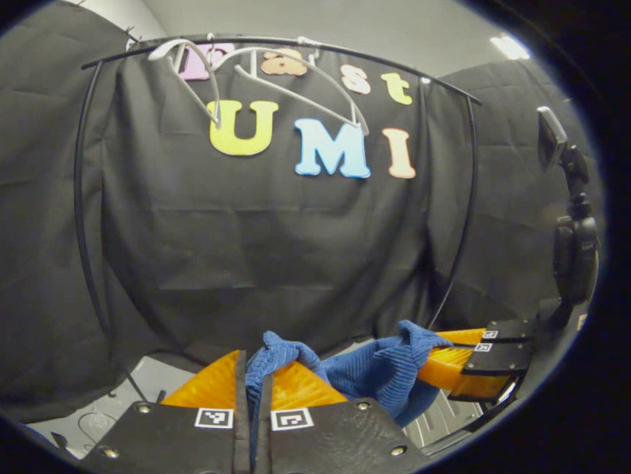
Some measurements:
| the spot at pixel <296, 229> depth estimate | 553 millimeters |
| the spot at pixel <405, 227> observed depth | 645 millimeters |
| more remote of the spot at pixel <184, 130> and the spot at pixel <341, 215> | the spot at pixel <341, 215> |
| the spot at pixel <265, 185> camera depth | 503 millimeters |
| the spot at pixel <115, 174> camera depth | 379 millimeters |
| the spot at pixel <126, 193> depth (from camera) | 403 millimeters |
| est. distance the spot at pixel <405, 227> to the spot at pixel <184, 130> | 626 millimeters |
